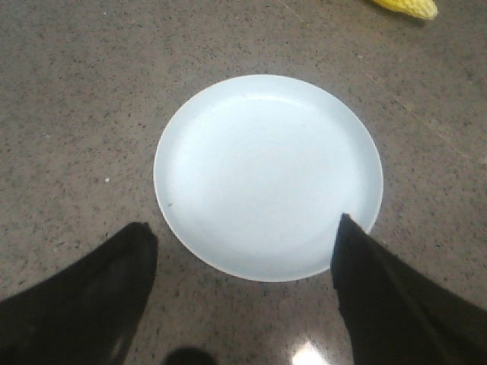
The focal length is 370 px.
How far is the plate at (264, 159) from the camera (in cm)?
31.3
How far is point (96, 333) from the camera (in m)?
0.084
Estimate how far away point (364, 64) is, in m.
0.375
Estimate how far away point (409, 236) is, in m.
0.302
